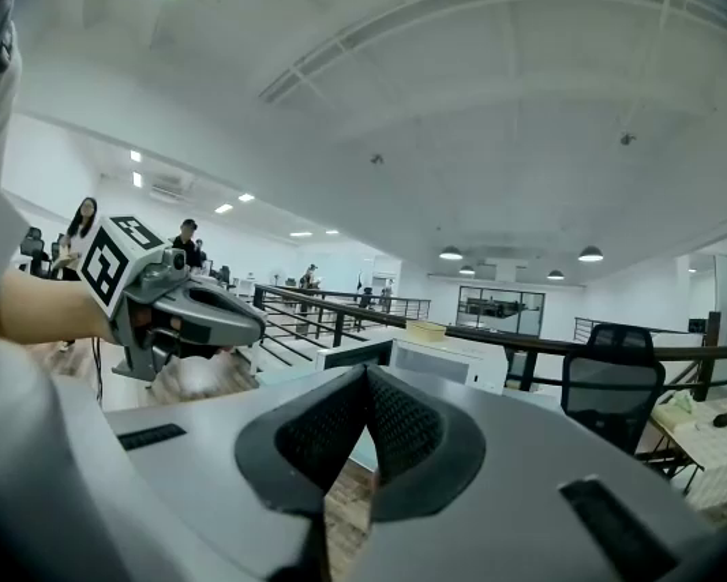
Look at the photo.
### Now find how far the spot at pixel (x=465, y=150) is from the spot at pixel (x=386, y=94).
(A) 211 cm
(B) 147 cm
B

### Is the camera closer to the spot at pixel (x=465, y=150) than to the spot at pixel (x=386, y=94)?
(A) No
(B) Yes
A

### What's the spatial distance between the spot at pixel (x=251, y=181) and the spot at pixel (x=536, y=173)?
(A) 290 cm
(B) 681 cm
(C) 444 cm
C

### The spot at pixel (x=251, y=181) is less than 160 cm from camera, true?
(A) No
(B) Yes
A

### From where this photo was taken, how far away is the spot at pixel (x=536, y=173)?
(A) 246 cm
(B) 145 cm
(C) 417 cm
(D) 709 cm
A

### The spot at pixel (x=520, y=161) — depth?
(A) 403 cm
(B) 236 cm
B

